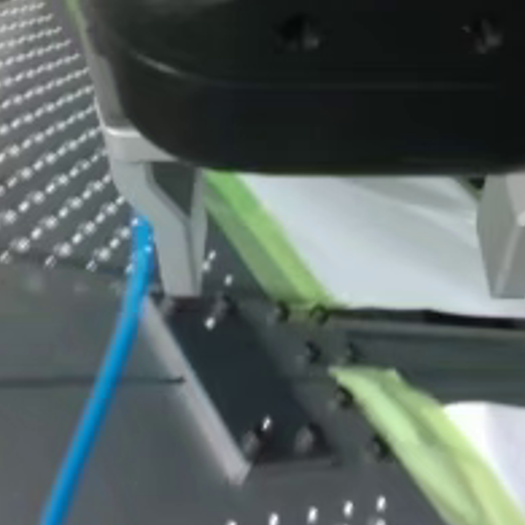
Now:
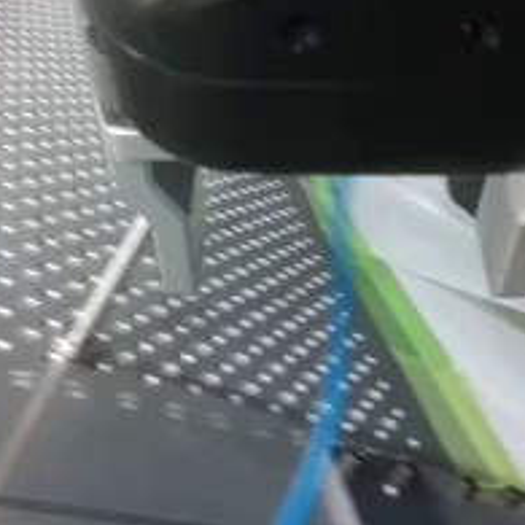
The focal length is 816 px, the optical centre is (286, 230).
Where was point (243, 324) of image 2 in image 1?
[46, 189]
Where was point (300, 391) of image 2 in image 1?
[113, 247]
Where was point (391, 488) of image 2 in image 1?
[211, 321]
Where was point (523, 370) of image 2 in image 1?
[325, 203]
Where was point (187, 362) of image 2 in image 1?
out of view
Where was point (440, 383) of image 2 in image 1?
[248, 224]
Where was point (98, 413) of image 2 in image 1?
out of view
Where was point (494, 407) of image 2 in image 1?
[299, 240]
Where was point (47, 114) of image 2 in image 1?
out of view
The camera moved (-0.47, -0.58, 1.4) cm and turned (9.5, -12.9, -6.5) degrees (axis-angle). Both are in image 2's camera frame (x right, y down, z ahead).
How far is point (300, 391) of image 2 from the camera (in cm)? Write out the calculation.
Match in image 1: (113, 247)
Lens distortion: small
With the camera's turn undone = (113, 247) rotated by (-9.5, 12.9, 6.5) degrees = (290, 373)
Disparity in y = 373 - 391 = -18 px
Pixels from centre = 373 - 230 = 143 px
Depth = (focal length × move down - pixels from centre × move ahead) / disparity = (816 × (-0.58) - 143 × 1.4) / (-18) = (-473.28 - 200.2) / (-18) = -673.48 / (-18) = 37.4 cm
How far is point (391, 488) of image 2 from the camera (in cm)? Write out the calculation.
Match in image 1: (211, 321)
Lens distortion: small
With the camera's turn undone = (211, 321) rotated by (-9.5, 12.9, 6.5) degrees = (378, 464)
Disparity in y = 464 - 488 = -24 px
Pixels from centre = 464 - 230 = 234 px
Depth = (focal length × move down - pixels from centre × move ahead) / disparity = (816 × (-0.58) - 234 × 1.4) / (-24) = (-473.28 - 327.6) / (-24) = -800.88 / (-24) = 33.4 cm
